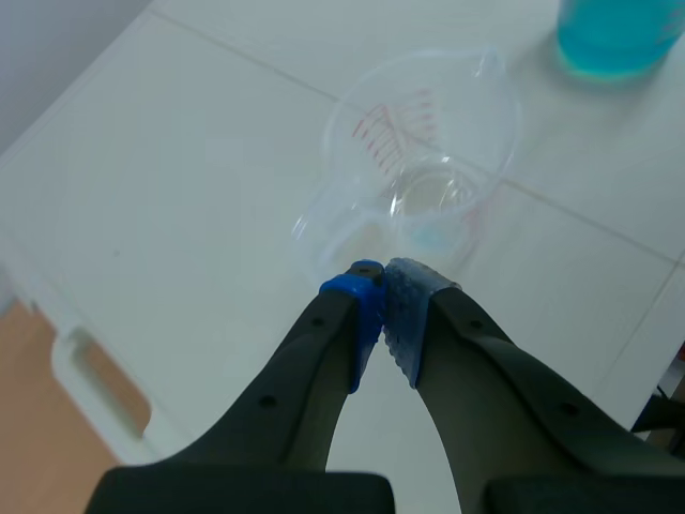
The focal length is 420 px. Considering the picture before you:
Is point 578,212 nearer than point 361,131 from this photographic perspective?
Yes

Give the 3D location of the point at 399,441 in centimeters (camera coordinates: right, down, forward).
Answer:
(3.0, 9.7, 23.1)

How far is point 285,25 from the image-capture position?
37.5 cm

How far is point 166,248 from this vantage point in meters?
0.320

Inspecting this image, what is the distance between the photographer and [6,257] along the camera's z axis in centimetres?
35.4

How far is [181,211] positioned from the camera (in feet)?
1.080

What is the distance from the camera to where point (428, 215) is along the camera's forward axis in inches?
10.80

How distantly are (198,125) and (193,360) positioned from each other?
0.655ft

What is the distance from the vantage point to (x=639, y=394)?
211 millimetres

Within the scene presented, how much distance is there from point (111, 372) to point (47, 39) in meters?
0.441

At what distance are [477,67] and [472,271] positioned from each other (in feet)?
0.522

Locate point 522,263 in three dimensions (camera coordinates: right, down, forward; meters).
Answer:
(0.105, -0.001, 0.249)

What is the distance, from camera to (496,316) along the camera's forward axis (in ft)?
0.795

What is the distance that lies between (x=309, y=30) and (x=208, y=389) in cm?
30.5

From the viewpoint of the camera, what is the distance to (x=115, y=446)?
0.919ft

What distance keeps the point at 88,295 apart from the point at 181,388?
0.384ft

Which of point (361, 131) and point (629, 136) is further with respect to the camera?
point (361, 131)

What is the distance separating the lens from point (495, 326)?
92 mm

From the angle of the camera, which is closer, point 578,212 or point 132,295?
point 578,212

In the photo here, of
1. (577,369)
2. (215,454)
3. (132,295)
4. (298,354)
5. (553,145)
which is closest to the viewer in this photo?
(215,454)

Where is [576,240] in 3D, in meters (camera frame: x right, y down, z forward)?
(0.136, -0.015, 0.246)

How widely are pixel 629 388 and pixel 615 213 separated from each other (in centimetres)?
10.0

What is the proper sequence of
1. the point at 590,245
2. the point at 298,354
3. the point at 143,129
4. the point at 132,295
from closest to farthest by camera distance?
the point at 298,354 < the point at 590,245 < the point at 132,295 < the point at 143,129
